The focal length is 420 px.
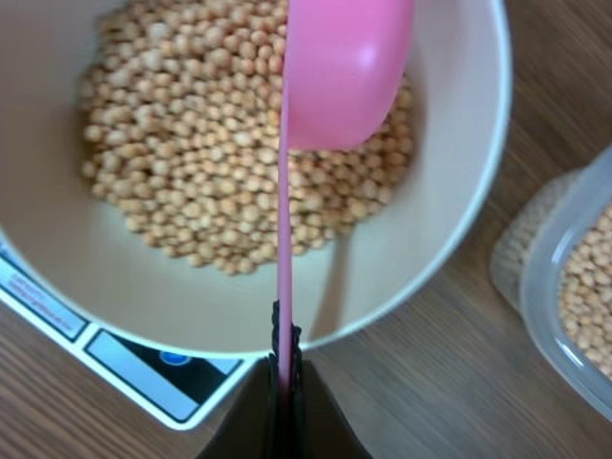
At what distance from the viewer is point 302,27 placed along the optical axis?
0.323 ft

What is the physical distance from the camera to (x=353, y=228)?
17.3 centimetres

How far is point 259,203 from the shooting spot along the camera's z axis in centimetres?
17.0

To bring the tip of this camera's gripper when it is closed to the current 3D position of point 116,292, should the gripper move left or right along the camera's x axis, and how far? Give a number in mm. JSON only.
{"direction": "left", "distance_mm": 58}

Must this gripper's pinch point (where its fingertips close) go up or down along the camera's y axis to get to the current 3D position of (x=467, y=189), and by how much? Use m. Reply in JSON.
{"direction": "up", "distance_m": 0.047}

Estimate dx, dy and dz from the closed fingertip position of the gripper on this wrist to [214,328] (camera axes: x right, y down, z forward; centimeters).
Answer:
(-2.6, -0.1, 4.4)

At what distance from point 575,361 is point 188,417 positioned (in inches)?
7.28

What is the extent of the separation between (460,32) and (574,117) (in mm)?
146

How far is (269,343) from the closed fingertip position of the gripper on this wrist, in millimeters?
39

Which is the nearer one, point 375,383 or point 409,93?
point 409,93

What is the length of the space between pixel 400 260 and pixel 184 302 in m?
0.078

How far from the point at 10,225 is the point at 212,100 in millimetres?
84

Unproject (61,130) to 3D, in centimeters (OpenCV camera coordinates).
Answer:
(-9.7, -3.9, 15.8)

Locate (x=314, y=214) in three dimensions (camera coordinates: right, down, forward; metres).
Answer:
(0.003, -0.006, 0.176)

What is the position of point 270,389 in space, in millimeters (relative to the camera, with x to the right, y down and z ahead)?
(-6, 29, 75)

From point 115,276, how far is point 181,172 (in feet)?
0.167

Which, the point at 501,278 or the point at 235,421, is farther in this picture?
the point at 501,278

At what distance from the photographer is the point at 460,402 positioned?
0.819 ft

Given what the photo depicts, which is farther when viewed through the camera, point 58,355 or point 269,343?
point 58,355

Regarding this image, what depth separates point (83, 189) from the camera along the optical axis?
0.161m

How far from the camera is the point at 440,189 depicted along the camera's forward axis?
144mm

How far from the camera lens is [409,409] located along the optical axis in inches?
9.72

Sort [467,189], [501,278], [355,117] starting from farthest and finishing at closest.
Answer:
[501,278]
[467,189]
[355,117]

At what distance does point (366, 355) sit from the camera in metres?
0.241

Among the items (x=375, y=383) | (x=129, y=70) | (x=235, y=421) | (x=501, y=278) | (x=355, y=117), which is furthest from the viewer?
(x=375, y=383)

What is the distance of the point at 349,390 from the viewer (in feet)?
0.794

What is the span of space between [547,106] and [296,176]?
162 millimetres
